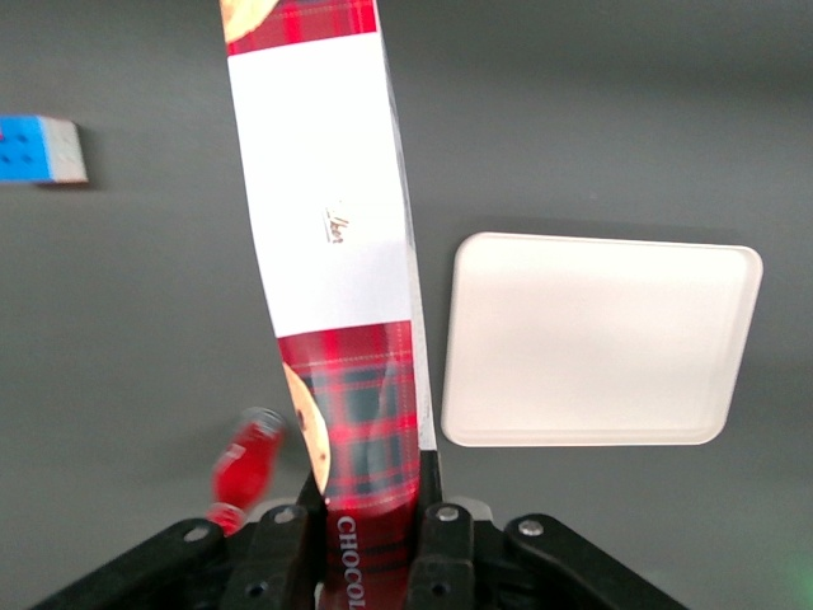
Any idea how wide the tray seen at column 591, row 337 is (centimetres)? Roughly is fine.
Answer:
About 27cm.
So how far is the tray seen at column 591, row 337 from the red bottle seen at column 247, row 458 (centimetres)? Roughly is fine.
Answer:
About 42cm.
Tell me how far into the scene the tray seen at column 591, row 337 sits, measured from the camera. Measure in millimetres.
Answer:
About 608mm.
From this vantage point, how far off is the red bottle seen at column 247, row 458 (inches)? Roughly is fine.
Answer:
About 19in.
